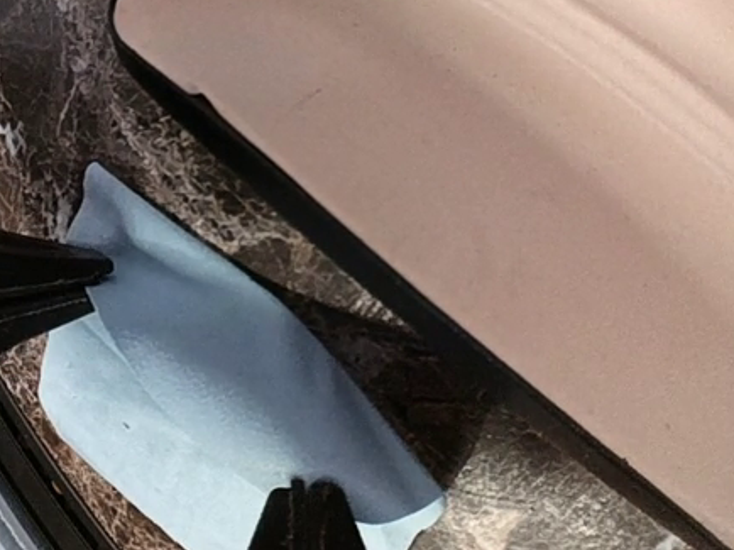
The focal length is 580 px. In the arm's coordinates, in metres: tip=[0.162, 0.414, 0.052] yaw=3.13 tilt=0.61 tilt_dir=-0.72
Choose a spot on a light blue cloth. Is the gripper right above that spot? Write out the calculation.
Light blue cloth: at (193, 391)
Going straight down, the gripper lands at: (387, 428)
Offset right in the image ≈ -0.032 m
Offset up in the image ≈ 0.014 m
Image right, in the arm's axes = (cos(yaw), sin(yaw)) = (cos(3.13), sin(3.13)) = (-1.000, 0.012)
Image up, in the arm's axes = (-sin(yaw), cos(yaw)) = (-0.012, -1.000)
Move = offset right × image right + offset up × image up = -0.032 × (-1.000, 0.012) + 0.014 × (-0.012, -1.000) = (0.032, -0.014) m
Target = tip + move = (0.162, 0.414) + (0.032, -0.014) = (0.194, 0.400) m
Length of the move = √(0.032² + (-0.014)²) = 0.035 m
Lined up (within 0.02 m)? 0.035 ≥ 0.02, so no
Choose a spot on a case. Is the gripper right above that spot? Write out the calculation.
Case: at (547, 92)
Going straight down, the gripper lands at: (387, 428)
Offset right in the image ≈ 0.034 m
Offset up in the image ≈ 0.074 m
Image right, in the arm's axes = (cos(yaw), sin(yaw)) = (cos(3.13), sin(3.13)) = (-1.000, 0.012)
Image up, in the arm's axes = (-sin(yaw), cos(yaw)) = (-0.012, -1.000)
Move = offset right × image right + offset up × image up = 0.034 × (-1.000, 0.012) + 0.074 × (-0.012, -1.000) = (-0.035, -0.074) m
Target = tip + move = (0.162, 0.414) + (-0.035, -0.074) = (0.127, 0.340) m
Length of the move = √((-0.035)² + (-0.074)²) = 0.082 m
Lined up (within 0.02 m)? 0.082 ≥ 0.02, so no
